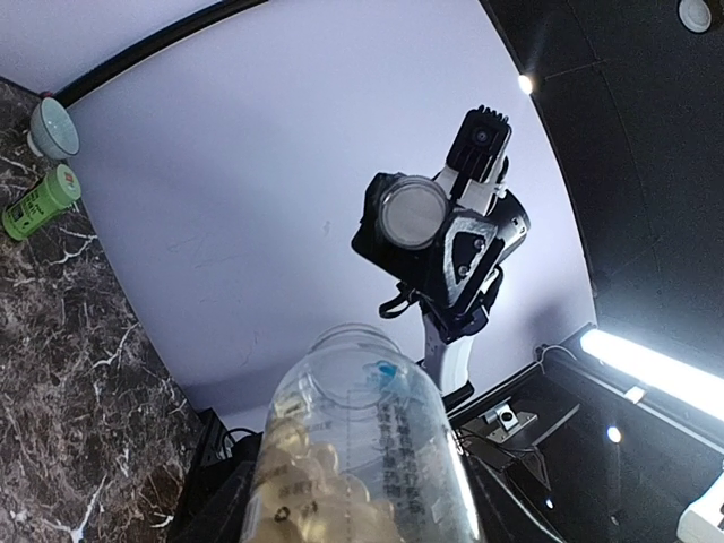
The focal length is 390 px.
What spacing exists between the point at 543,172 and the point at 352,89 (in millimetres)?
465

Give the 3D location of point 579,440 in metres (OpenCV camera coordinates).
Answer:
(2.707, 1.993, 3.776)

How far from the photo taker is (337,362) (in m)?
0.10

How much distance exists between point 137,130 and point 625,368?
1037mm

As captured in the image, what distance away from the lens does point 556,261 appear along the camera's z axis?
0.83 m

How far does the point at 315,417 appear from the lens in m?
0.08

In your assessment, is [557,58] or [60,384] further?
[557,58]

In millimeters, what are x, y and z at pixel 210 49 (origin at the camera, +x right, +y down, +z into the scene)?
(-279, -442, 647)

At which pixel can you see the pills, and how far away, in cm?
[307,498], 6.1 cm

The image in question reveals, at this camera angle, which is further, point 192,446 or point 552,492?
point 552,492

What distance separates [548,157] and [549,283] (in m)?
0.29

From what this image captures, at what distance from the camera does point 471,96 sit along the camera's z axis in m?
0.75

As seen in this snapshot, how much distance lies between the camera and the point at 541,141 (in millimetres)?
784

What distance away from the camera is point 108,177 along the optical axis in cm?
64.7

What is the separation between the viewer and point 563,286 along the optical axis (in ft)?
2.78

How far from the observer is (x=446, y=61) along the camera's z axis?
72.6 centimetres

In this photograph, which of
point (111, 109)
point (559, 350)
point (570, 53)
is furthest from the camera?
point (570, 53)

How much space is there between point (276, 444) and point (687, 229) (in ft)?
10.11
